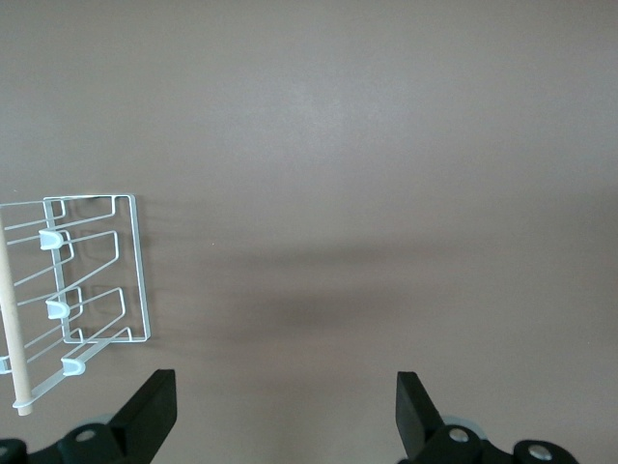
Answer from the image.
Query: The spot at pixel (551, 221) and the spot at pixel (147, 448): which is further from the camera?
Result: The spot at pixel (551, 221) is the farther one.
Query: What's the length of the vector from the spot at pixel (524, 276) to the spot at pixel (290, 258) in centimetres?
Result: Close to 34.7 cm.
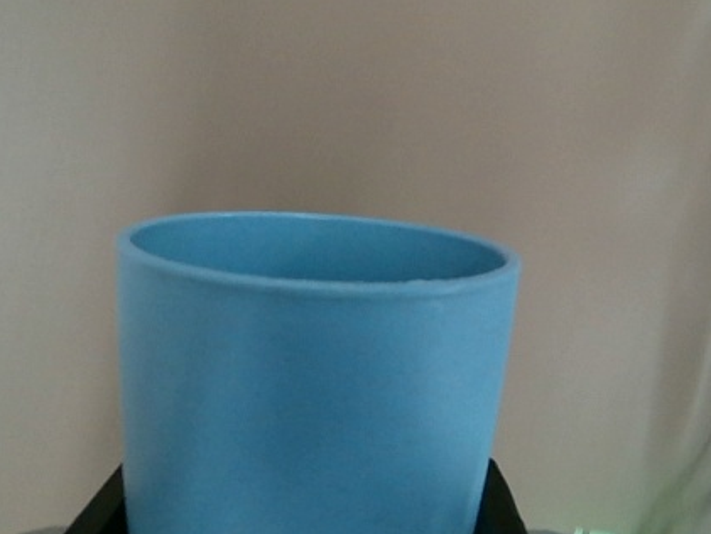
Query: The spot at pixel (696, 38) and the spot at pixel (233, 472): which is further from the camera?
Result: The spot at pixel (696, 38) is the farther one.
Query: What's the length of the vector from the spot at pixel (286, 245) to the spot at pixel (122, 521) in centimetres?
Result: Close to 7.5 cm.
